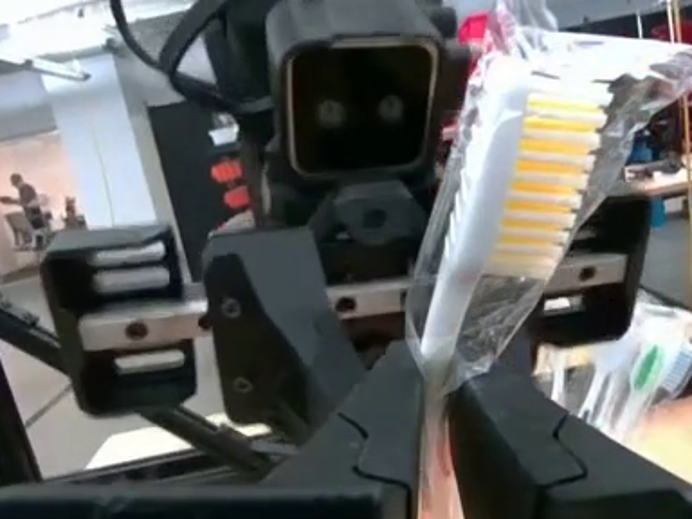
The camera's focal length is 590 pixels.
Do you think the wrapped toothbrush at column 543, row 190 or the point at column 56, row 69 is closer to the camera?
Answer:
The wrapped toothbrush at column 543, row 190 is closer to the camera.
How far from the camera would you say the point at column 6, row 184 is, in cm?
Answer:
It's about 465.1 cm away.
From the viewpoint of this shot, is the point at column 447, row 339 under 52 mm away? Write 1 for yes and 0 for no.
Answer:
0
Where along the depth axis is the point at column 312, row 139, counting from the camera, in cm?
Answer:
I'd say 17.8 cm.
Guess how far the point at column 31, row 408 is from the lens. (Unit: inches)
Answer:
It's about 125.7 in away.
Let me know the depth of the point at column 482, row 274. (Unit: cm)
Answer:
Around 7.6 cm.
